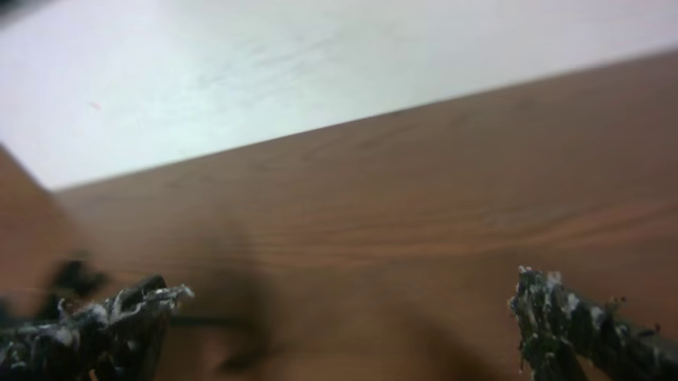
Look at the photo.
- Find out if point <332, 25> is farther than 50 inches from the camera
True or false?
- False
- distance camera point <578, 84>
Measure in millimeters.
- 470 millimeters, roughly.
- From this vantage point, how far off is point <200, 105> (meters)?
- Maybe 0.663 meters.
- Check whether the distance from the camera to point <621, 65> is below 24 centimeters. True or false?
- False
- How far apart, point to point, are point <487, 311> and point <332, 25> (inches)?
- They're about 18.3 inches apart.
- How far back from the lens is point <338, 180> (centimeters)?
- Maybe 47.2 centimeters.
